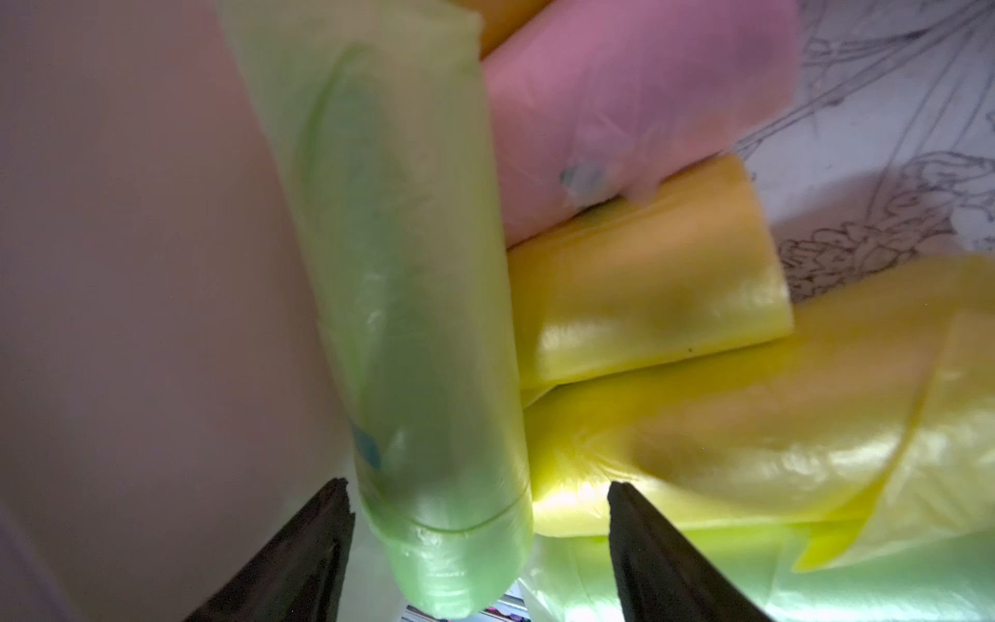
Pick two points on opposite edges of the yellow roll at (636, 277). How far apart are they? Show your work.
True span ≈ 4.3 cm
Edge pixels: (615, 199), (660, 364)
Span in the image = √((660 − 615)² + (364 − 199)²) = 171 px
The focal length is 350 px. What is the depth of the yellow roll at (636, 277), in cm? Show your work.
Distance = focal length × true span / span in the image = 350 × 4.3 / 171 = 8.8 cm
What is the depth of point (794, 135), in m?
0.099
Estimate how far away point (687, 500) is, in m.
0.094
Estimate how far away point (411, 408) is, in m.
0.078
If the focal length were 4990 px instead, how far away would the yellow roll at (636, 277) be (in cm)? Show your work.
Distance = focal length × true span / span in the image = 4990 × 4.3 / 171 = 125.5 cm
